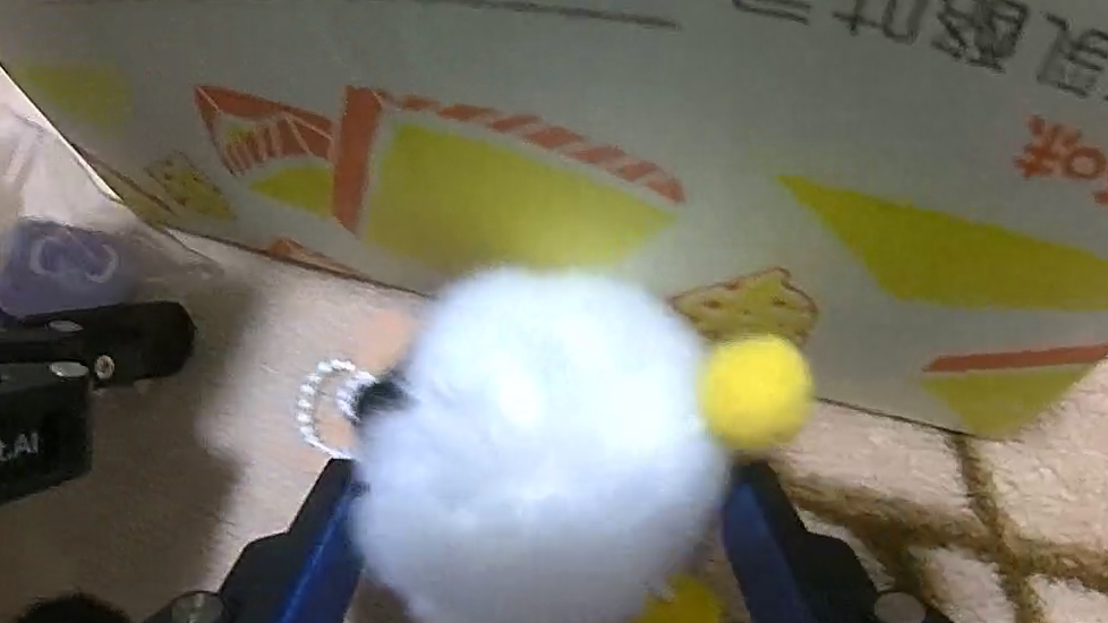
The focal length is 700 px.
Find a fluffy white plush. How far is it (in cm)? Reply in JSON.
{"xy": [547, 474], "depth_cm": 8.6}
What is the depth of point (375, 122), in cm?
8.8
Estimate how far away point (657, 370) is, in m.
0.09
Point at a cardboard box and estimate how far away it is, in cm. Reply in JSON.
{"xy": [931, 131], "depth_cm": 5.7}
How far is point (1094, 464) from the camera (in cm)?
10.4
